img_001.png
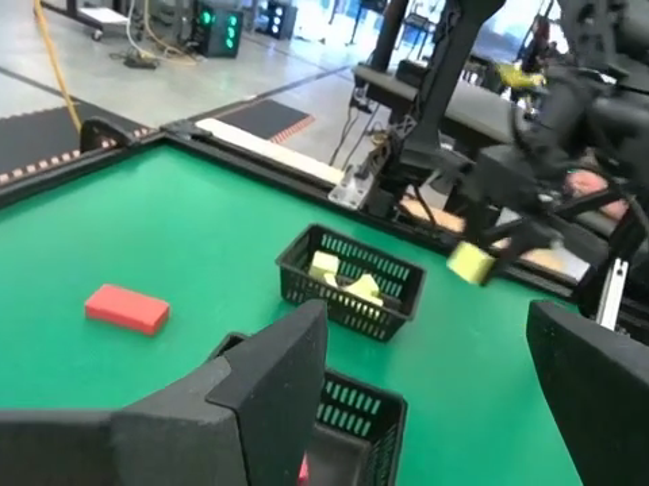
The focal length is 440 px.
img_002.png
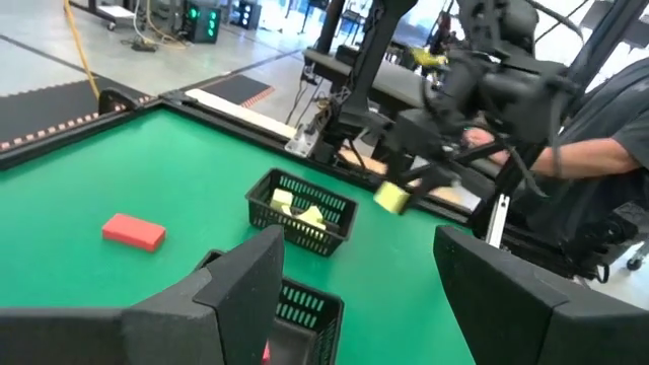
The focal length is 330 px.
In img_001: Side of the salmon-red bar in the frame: left.
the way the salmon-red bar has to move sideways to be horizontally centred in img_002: right.
